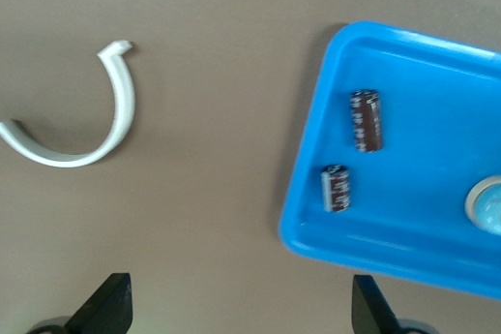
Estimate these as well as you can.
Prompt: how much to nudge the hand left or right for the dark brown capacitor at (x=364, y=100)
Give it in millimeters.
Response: 109 millimeters to the right

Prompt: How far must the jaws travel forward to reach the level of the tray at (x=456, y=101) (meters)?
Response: 0.244 meters

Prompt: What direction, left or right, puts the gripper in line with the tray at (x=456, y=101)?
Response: Right

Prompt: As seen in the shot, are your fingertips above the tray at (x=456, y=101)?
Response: No

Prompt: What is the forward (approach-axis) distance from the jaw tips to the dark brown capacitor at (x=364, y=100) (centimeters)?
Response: 22.2 centimeters

